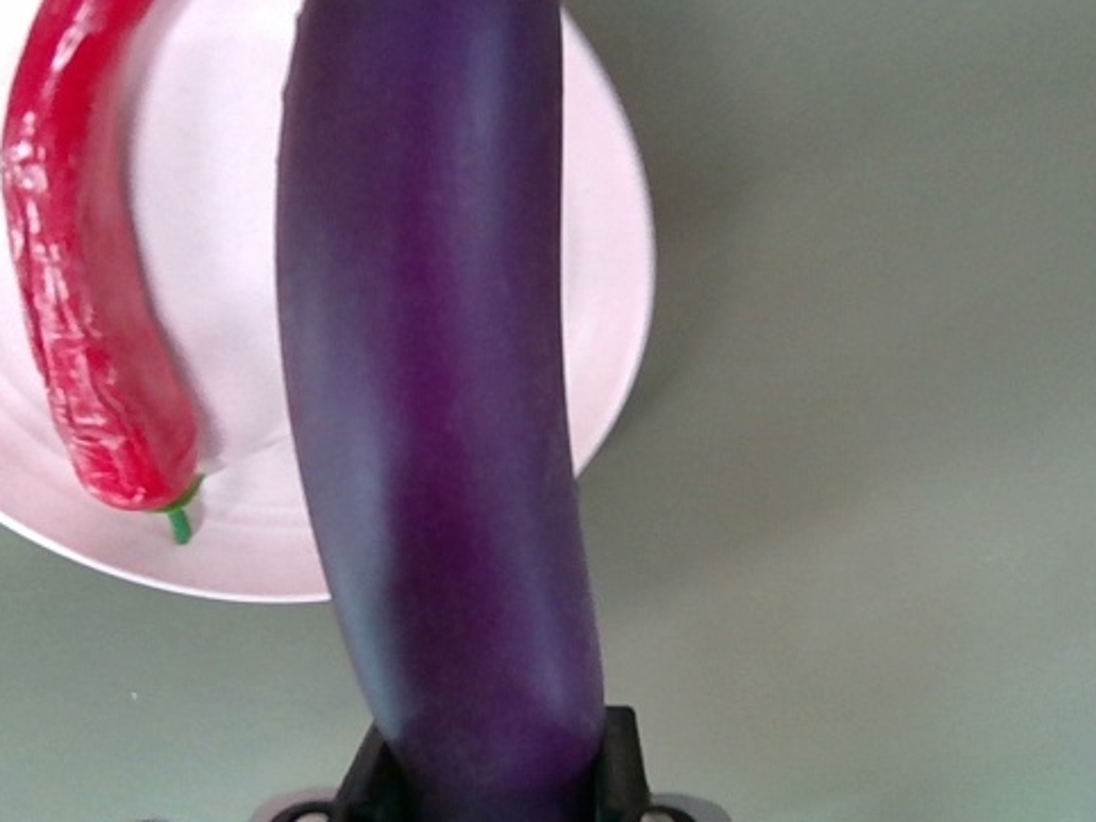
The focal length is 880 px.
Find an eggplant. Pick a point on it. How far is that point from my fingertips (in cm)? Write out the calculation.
Where the fingertips would meet: pixel (505, 753), depth ~ 16.4 cm
Eggplant: pixel (420, 162), depth ~ 10.4 cm
Ahead = object depth - fingertip depth = 10.4 - 16.4 = -6.0 cm
Right of the fingertips ~ -0.6 cm
Down from the fingertips ~ -9.3 cm
Distance = sqrt(ahead**2 + right**2 + down**2) = sqrt((-6.0)**2 + (-0.6)**2 + (-9.3)**2) = 11.1 cm
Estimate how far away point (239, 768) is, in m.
0.34
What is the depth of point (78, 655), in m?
0.30
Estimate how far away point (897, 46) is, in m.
0.22
